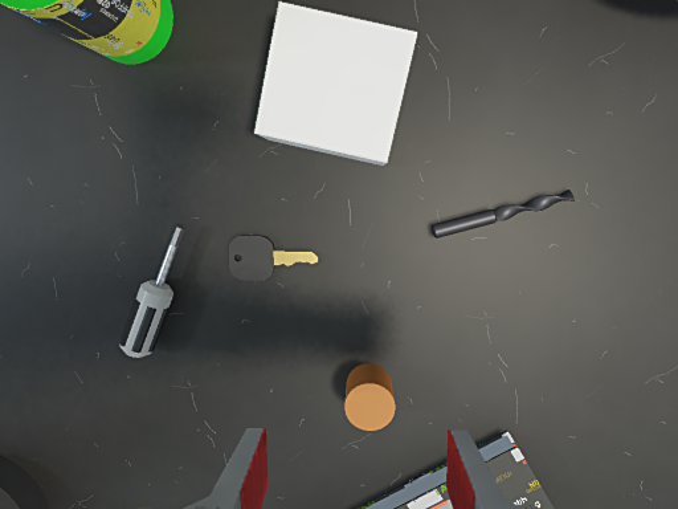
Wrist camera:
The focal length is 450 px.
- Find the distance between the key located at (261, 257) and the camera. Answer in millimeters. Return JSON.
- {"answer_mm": 240}
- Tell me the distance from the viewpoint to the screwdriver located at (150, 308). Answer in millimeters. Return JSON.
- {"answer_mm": 232}
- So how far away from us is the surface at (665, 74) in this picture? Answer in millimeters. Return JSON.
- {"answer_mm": 221}
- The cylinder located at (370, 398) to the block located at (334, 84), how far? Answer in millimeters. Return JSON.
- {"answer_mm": 150}
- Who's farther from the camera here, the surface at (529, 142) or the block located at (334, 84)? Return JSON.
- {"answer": "surface at (529, 142)"}
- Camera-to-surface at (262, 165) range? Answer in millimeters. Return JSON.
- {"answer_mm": 237}
